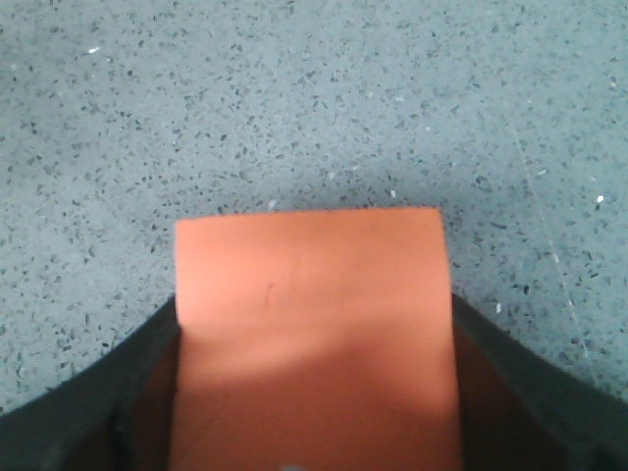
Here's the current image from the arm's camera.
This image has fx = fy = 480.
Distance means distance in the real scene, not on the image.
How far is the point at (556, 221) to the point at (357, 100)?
~0.08 m
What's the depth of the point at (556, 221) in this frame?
Around 0.17 m.
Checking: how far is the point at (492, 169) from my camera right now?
0.18 m, roughly.
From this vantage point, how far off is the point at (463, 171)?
0.18 m from the camera.
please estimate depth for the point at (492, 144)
The camera is 0.18 m from the point at (492, 144).
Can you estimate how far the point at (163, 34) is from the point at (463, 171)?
Straight line: 0.13 m.
